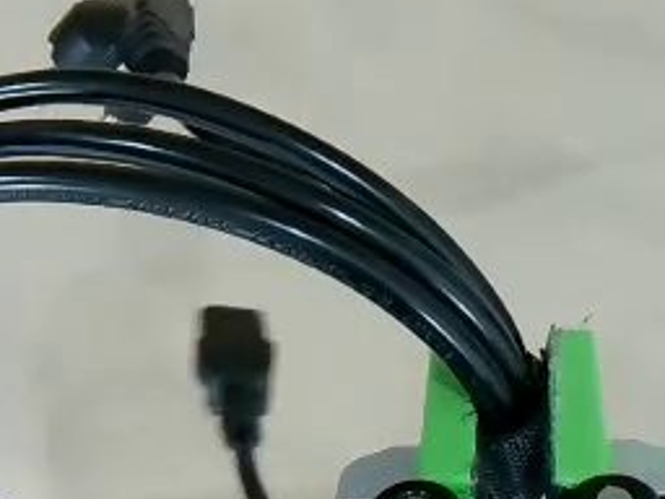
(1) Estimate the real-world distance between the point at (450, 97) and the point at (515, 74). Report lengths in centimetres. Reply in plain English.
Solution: ~2.6cm
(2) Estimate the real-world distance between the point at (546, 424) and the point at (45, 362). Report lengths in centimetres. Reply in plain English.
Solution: ~33.9cm
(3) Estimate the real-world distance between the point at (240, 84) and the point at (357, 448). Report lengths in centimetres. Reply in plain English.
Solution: ~16.8cm
